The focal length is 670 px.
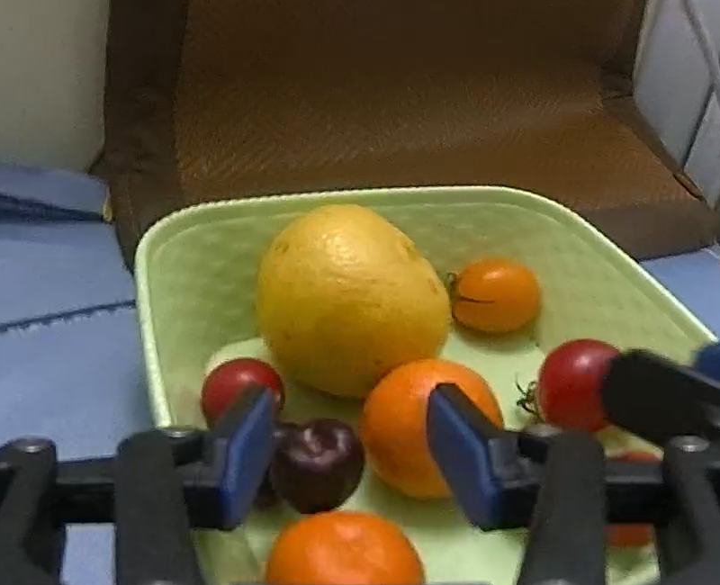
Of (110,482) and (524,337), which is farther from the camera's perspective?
(524,337)

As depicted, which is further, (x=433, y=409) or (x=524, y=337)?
(x=524, y=337)

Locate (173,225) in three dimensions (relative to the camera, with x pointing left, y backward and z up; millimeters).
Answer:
(63, -220, 22)

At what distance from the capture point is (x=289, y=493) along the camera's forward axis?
0.171 meters

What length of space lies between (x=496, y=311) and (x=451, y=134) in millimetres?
174

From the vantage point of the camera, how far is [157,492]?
8.7 centimetres

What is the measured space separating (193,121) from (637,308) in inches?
9.47

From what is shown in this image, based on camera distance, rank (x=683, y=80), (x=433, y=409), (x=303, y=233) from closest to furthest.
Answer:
(x=433, y=409) < (x=303, y=233) < (x=683, y=80)

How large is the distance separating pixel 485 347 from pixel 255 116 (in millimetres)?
181

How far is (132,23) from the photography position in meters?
0.298

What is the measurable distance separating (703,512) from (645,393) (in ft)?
0.218

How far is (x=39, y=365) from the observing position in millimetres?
229

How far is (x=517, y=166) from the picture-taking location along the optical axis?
1.278 ft

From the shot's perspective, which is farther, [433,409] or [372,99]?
[372,99]

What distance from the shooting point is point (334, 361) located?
202mm

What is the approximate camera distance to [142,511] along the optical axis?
0.080m

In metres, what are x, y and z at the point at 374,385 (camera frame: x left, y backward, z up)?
(-0.004, -0.198, -0.028)

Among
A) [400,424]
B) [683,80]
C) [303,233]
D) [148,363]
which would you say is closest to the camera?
[148,363]

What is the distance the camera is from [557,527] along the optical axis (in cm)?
7.7

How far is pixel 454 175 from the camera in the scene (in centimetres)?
37.6

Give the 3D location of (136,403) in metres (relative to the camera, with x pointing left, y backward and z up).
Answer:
(0.078, -0.223, -0.039)

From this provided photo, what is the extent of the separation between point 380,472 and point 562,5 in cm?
34.4

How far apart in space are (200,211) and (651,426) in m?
0.161
